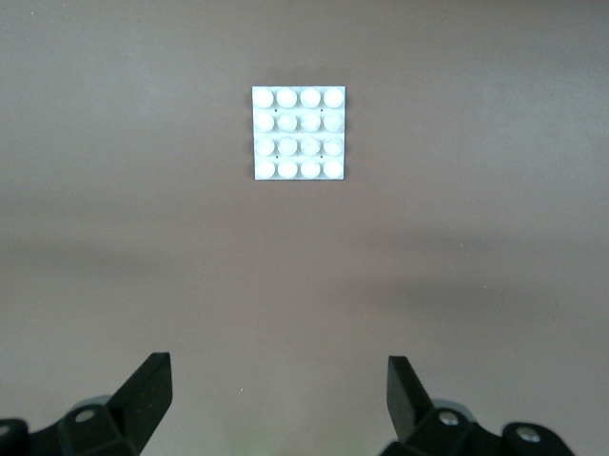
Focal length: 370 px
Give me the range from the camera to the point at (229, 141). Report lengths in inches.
20.7 inches
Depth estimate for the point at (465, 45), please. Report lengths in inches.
19.5 inches
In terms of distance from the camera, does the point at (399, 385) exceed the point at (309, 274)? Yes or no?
no
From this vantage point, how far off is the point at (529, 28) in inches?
19.3 inches
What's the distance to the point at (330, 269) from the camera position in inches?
22.3 inches
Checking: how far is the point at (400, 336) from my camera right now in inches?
23.2 inches
